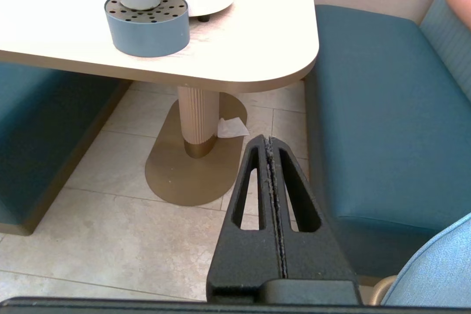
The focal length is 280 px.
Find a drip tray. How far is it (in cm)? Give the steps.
Location: (148, 27)
Endpoints: (109, 28), (189, 28)
Span in the image = 189 - 109 = 80 px
True span: about 11.3 cm
Depth = focal length * true span / span in the image = 280 * 11.3 / 80 = 39.5 cm
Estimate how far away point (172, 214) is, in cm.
106.7
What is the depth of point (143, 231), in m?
1.015
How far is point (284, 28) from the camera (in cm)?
49.7
